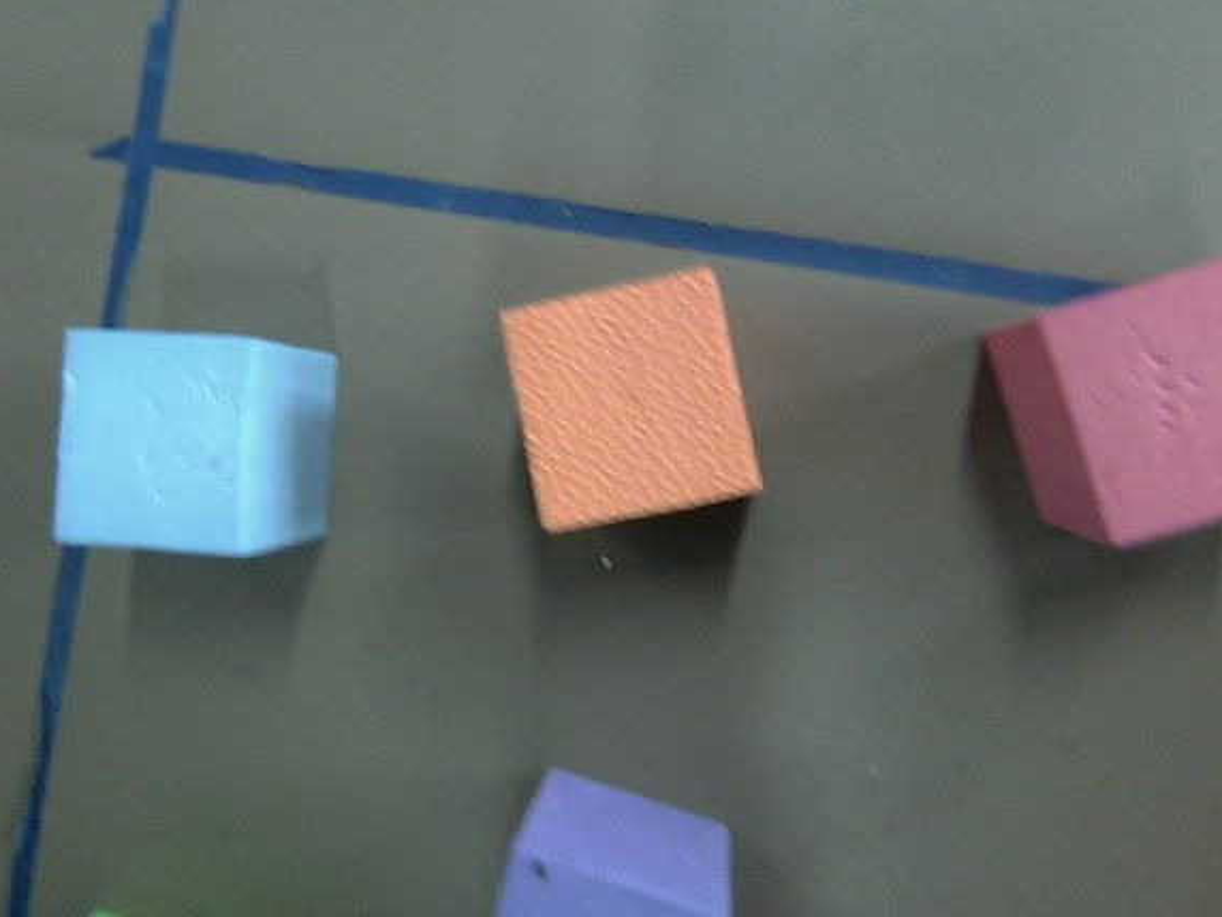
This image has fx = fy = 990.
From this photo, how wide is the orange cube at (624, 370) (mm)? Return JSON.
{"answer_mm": 59}
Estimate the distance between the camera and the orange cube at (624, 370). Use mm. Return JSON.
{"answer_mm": 265}
